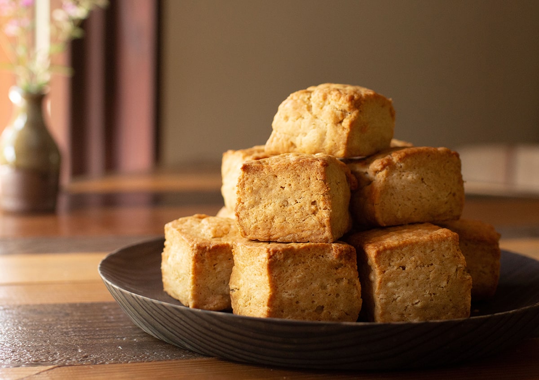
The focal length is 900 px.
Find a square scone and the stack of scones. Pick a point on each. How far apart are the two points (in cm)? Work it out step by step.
Square scone: pixel (295, 280), depth ≈ 37.8 cm
Stack of scones: pixel (336, 223), depth ≈ 39.7 cm
Offset across the image ≈ 3.0 cm
Depth offset = 39.7 - 37.8 = 1.9 cm
Total distance = √(offset across the image² + depth offset²) = √(3.0² + 1.9²) = 3.6 cm
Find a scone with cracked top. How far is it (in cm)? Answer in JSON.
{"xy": [333, 121], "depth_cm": 42.6}
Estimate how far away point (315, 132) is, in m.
0.430
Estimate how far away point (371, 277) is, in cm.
38.9
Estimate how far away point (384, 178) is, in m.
0.414
